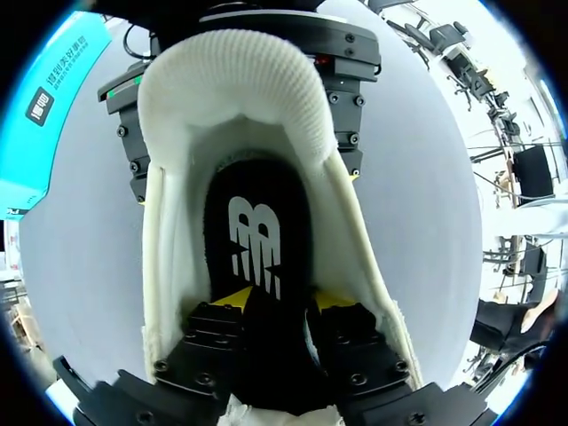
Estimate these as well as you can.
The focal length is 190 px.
The depth of the spot at pixel column 123, row 241 is 121 millimetres.
The spot at pixel column 365, row 176 is at a depth of 154 millimetres.
distance from the spot at pixel column 345, row 129 to the spot at pixel column 365, row 176 is roughly 85 millimetres
